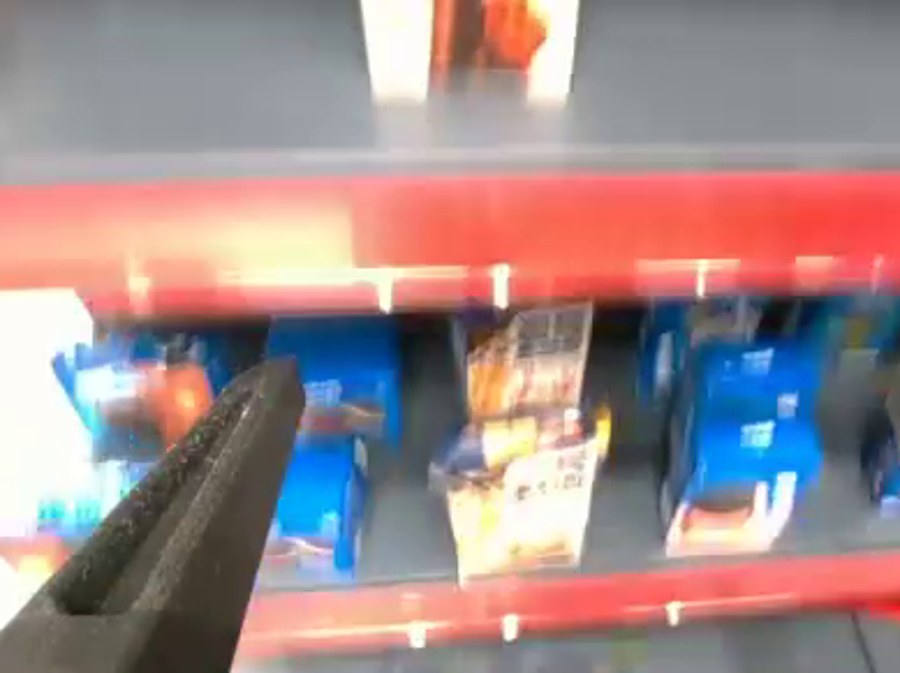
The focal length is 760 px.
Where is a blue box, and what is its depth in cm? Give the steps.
Pixel: (313, 546)
Opposite edges: (308, 576), (327, 438)
Size in pixels = sqrt((327 - 308)**2 + (576 - 438)**2) = 139 px
Actual size ~ 11.6 cm
Depth = focal length * actual size / size in pixels = 760 * 11.6 / 139 = 63.4 cm
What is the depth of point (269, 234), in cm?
28.6
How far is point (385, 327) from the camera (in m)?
0.661
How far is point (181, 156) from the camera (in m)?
0.279
